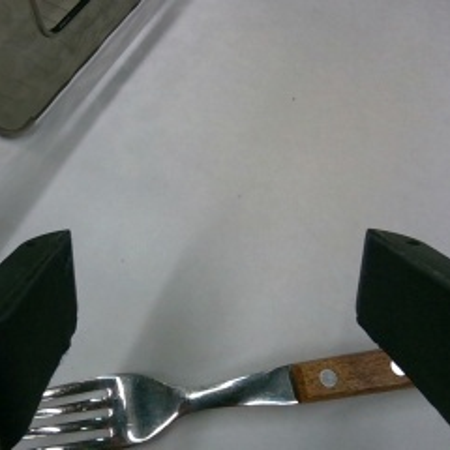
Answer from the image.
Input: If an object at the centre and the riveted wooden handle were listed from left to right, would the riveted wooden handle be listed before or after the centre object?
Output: after
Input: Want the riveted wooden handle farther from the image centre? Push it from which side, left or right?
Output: left
